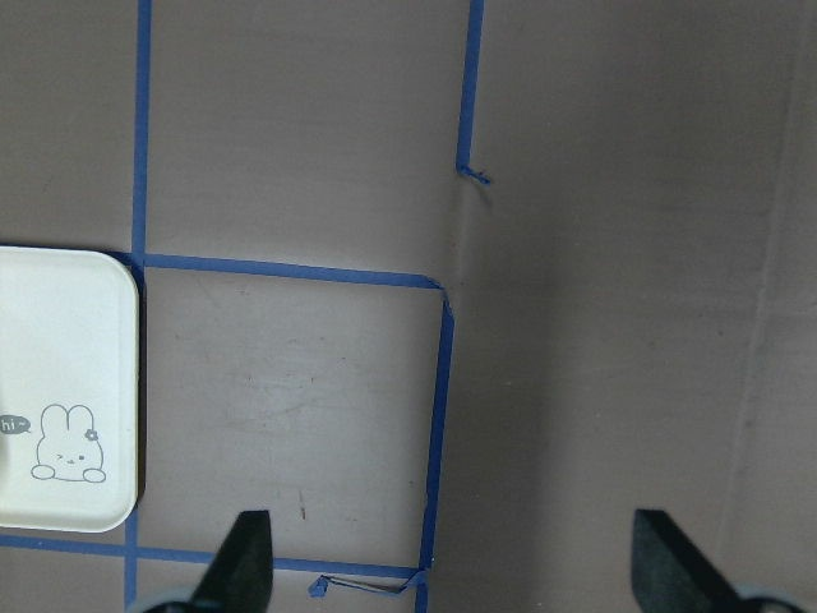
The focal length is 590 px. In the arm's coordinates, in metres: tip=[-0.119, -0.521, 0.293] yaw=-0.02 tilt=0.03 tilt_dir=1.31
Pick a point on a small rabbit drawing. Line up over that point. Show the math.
Small rabbit drawing: at (69, 450)
Spot straight below the gripper: (427, 351)
Offset right in the picture: about -0.287 m
Offset up in the picture: about -0.073 m
Picture right, in the arm's axes = (cos(yaw), sin(yaw)) = (cos(-0.02), sin(-0.02)) = (1.000, -0.020)
Picture up, in the arm's axes = (-sin(yaw), cos(yaw)) = (0.020, 1.000)
Move = offset right * picture right + offset up * picture up = -0.287 * (1.000, -0.020) + (-0.073) * (0.020, 1.000) = (-0.288, -0.067) m
Target = tip + move = (-0.119, -0.521) + (-0.288, -0.067) = (-0.407, -0.588) m
Length of the move = sqrt((-0.288)^2 + (-0.067)^2) = 0.296 m
Already lined up (within 0.02 m)? 0.296 >= 0.02, so no
